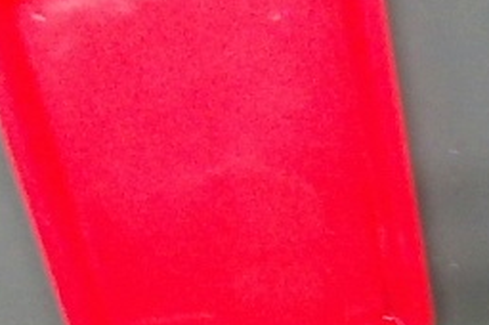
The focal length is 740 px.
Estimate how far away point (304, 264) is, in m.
0.56
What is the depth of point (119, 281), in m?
0.56
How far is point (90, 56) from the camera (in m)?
0.51
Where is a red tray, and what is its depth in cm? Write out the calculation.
Pixel: (190, 75)
Edges: (24, 195), (399, 111)
Apparent span = sqrt((399 - 24)^2 + (195 - 111)^2) = 384 px
Actual span ≈ 26.4 cm
Distance from the camera = focal length * actual span / apparent span = 740 * 26.4 / 384 = 50.9 cm
